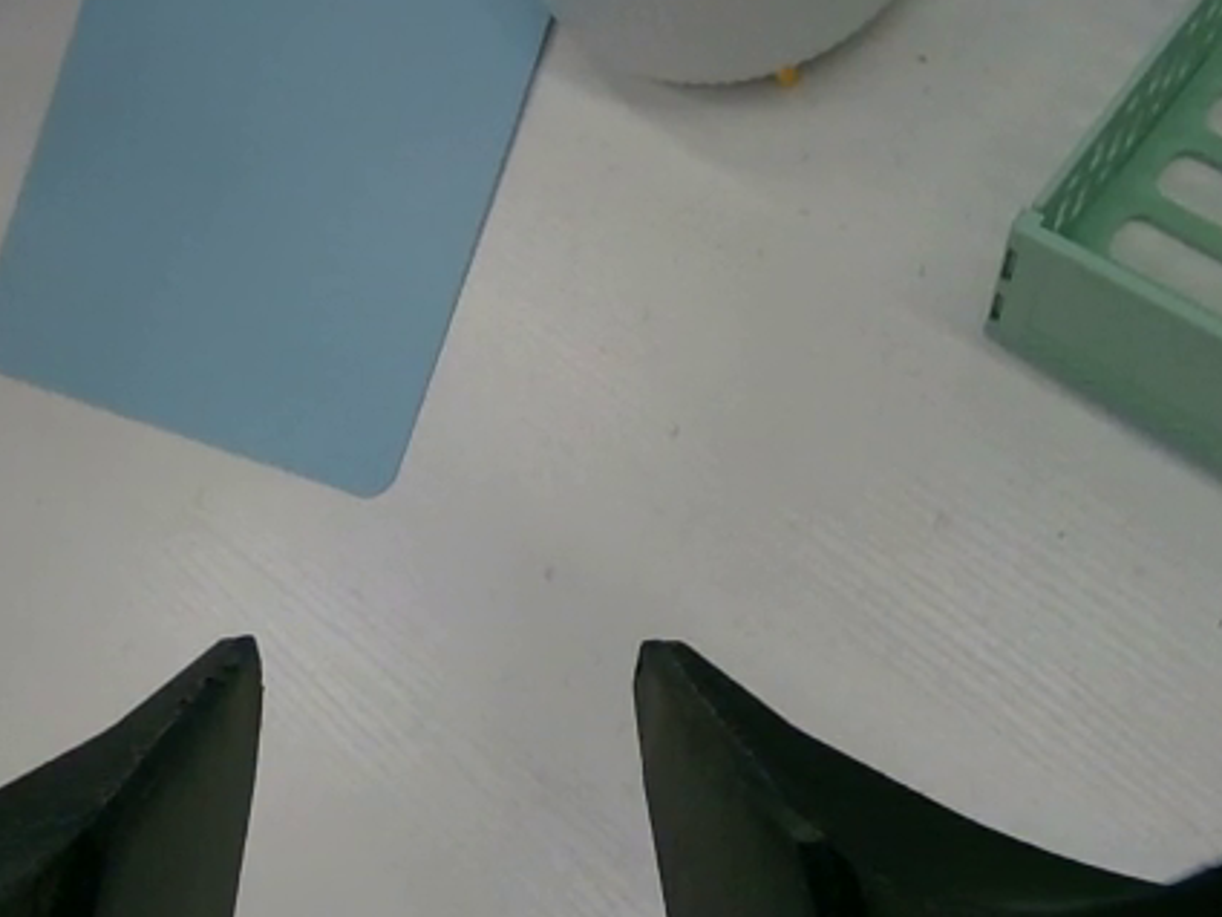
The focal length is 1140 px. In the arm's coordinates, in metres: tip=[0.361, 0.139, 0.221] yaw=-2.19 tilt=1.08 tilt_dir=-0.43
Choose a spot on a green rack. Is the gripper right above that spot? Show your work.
Green rack: at (1142, 295)
Spot straight below the gripper: (700, 700)
Error right in the picture ≈ 0.120 m
Error up in the picture ≈ 0.090 m
Picture right, in the arm's axes = (cos(yaw), sin(yaw)) = (cos(-2.19), sin(-2.19)) = (-0.580, -0.814)
Picture up, in the arm's axes = (-sin(yaw), cos(yaw)) = (0.814, -0.580)
Move = error right × picture right + error up × picture up = 0.120 × (-0.580, -0.814) + 0.090 × (0.814, -0.580) = (0.004, -0.150) m
Target = tip + move = (0.361, 0.139) + (0.004, -0.150) = (0.365, -0.011) m
Distance to move = √(0.004² + (-0.150)²) = 0.150 m
Lined up (within 0.02 m)? 0.150 ≥ 0.02, so no
